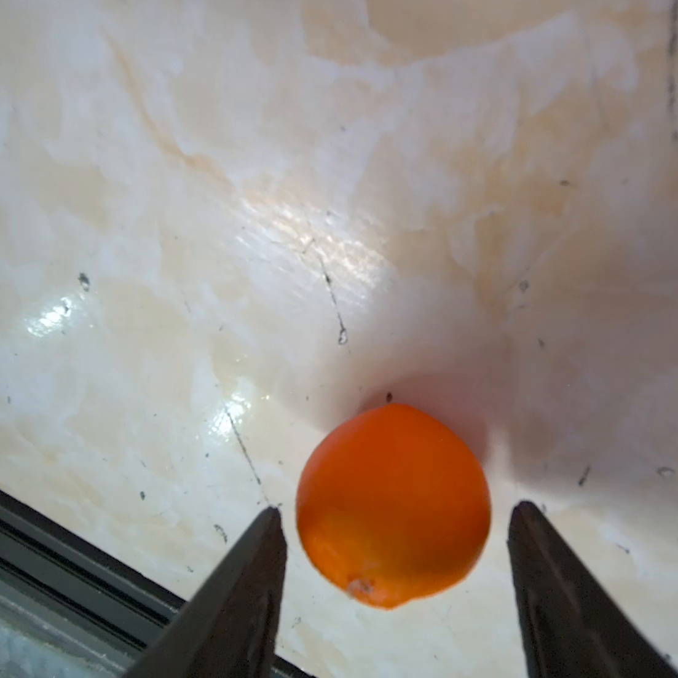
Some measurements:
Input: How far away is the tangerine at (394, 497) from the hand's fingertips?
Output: About 18 mm from the tangerine at (394, 497).
